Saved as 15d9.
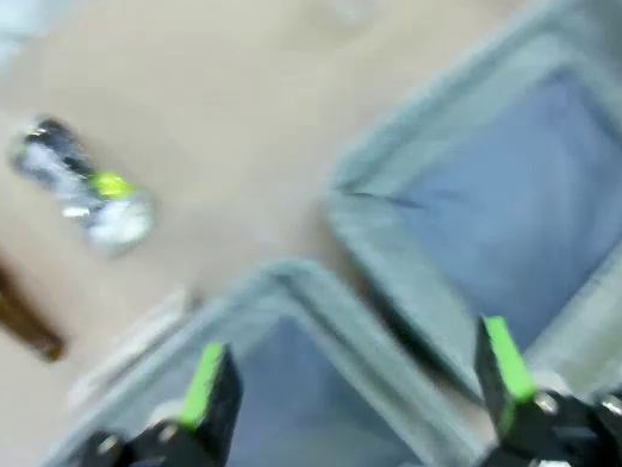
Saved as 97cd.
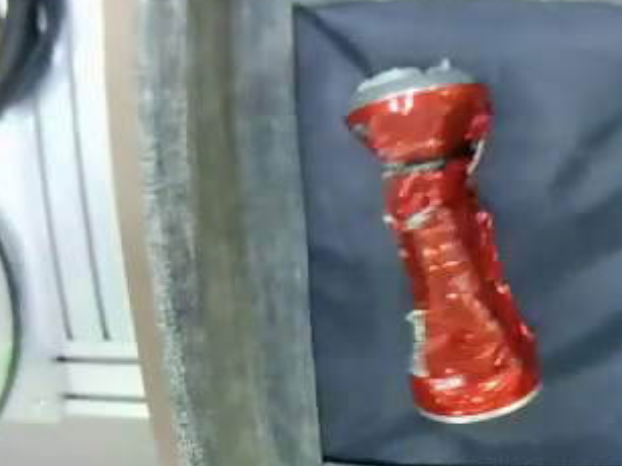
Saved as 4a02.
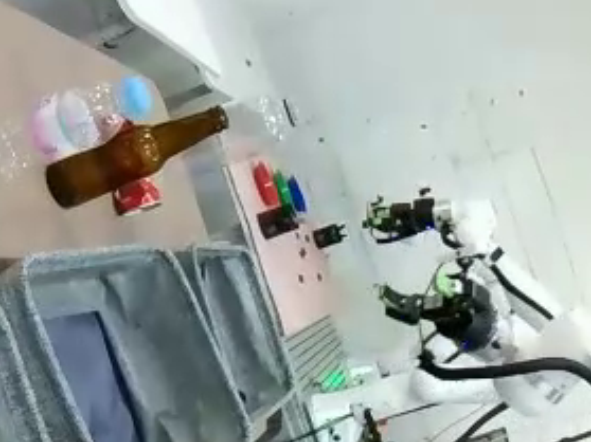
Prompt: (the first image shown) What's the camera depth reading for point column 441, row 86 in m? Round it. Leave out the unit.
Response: 0.26

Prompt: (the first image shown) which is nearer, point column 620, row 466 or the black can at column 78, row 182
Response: point column 620, row 466

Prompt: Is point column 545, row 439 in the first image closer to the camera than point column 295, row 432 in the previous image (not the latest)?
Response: yes

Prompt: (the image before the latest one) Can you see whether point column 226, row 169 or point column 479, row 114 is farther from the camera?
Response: point column 226, row 169

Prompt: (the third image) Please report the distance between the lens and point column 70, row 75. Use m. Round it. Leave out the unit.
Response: 0.92

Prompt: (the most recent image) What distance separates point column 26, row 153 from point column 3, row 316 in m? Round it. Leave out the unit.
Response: 0.31

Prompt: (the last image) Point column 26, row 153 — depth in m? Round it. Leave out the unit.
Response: 0.73

